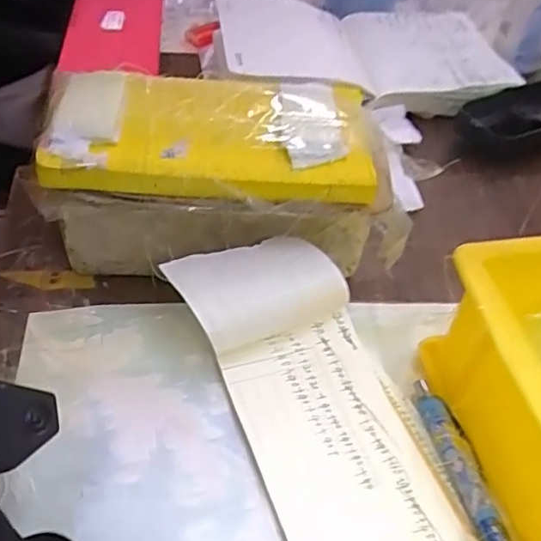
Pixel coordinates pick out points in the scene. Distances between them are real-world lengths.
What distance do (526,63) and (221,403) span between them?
0.421 m

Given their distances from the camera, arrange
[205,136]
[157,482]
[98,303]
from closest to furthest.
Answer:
[157,482]
[205,136]
[98,303]

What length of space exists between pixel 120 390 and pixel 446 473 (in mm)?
156

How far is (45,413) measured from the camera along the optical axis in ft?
0.731

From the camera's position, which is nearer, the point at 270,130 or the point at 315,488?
the point at 315,488

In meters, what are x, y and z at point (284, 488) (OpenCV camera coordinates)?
(0.006, 0.096, 0.260)

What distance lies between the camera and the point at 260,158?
10.97 inches

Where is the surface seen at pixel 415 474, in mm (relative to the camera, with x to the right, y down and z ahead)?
(65, 92, 271)

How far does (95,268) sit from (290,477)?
0.514ft

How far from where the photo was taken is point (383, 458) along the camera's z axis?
27.4 centimetres

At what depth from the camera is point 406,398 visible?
0.982ft

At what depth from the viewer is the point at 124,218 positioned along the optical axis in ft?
0.995

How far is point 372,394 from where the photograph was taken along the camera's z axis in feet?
0.973

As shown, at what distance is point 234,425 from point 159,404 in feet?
0.125

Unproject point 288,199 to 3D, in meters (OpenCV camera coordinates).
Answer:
(0.008, -0.032, 0.281)

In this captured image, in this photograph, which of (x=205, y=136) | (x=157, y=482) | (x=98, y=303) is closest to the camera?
(x=157, y=482)

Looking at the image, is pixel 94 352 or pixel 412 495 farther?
pixel 94 352

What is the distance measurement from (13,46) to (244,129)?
1.652 feet

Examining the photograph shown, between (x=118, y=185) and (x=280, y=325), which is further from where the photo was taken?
(x=280, y=325)

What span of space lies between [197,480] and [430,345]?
137 mm

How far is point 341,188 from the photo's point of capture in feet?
0.918

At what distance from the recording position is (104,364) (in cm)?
29.5

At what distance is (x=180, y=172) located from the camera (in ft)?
0.889
